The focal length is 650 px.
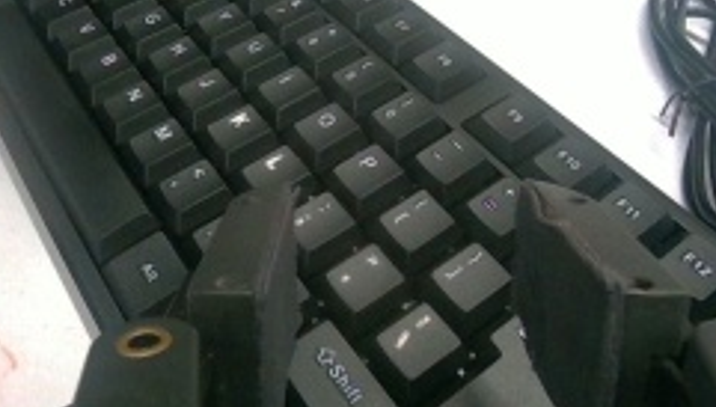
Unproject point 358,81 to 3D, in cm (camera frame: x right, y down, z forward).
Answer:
(0.0, -3.4, 18.0)

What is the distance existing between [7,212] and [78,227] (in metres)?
0.039

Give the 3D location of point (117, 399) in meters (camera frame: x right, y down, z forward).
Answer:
(-0.024, 0.019, 0.063)

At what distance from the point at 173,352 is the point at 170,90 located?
0.132 meters

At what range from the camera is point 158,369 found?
0.219 ft

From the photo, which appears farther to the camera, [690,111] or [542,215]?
[690,111]

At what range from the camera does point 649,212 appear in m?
0.151

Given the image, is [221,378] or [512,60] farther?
[512,60]

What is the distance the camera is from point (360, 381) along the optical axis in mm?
131

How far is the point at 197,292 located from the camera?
7.5cm

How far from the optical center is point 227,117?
17.5 cm

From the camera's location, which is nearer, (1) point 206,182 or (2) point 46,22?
(1) point 206,182

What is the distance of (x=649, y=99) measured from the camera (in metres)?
0.207

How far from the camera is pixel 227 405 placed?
0.252 feet

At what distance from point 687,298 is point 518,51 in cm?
16.5

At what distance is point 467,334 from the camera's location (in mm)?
139

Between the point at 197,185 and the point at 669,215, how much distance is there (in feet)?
0.374
